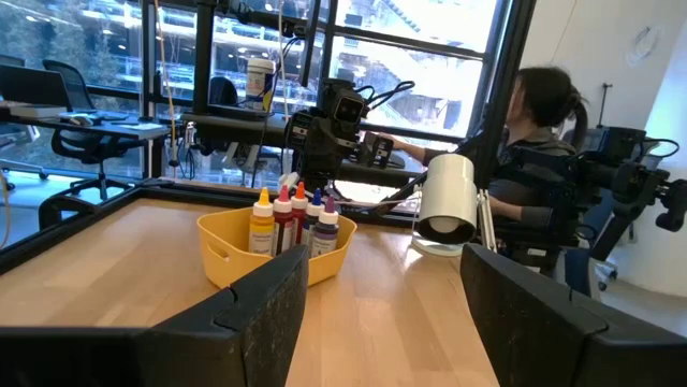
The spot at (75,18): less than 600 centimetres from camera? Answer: yes
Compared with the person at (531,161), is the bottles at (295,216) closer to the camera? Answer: yes
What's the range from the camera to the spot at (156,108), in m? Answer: roughly 3.070 metres
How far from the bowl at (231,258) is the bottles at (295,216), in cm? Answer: roughly 15.0 centimetres
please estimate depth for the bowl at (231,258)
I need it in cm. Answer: roughly 39.6 centimetres
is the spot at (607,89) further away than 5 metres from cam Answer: no
